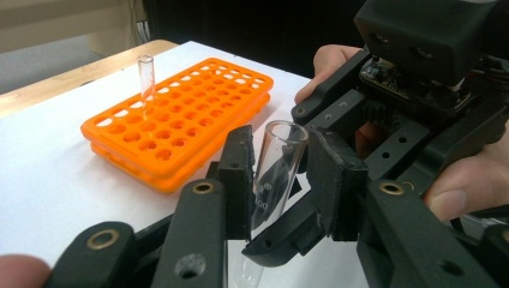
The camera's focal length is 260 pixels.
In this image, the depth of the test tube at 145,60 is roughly 263 mm.
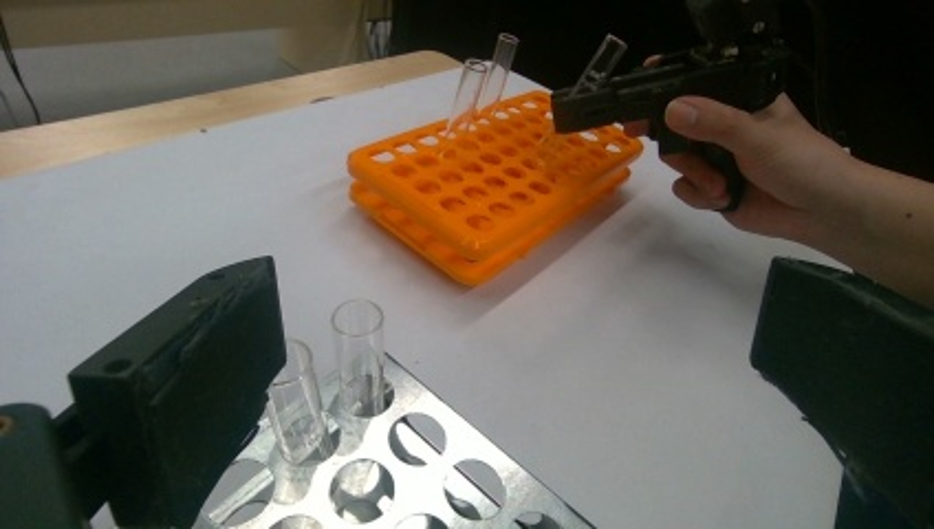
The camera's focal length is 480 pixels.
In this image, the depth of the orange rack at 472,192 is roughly 322 mm.
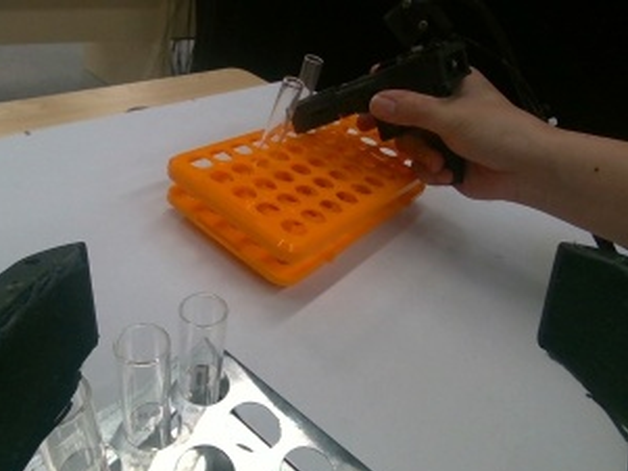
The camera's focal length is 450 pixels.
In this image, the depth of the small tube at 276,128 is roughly 332 mm.
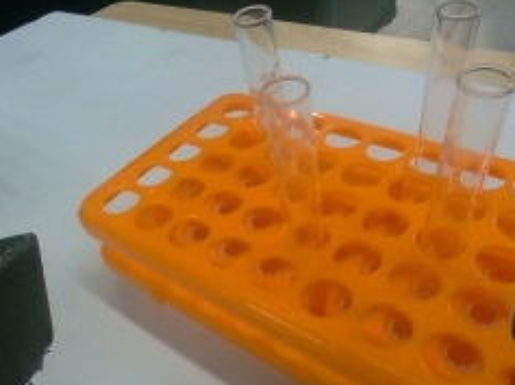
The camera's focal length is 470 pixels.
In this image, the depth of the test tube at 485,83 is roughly 128 mm.
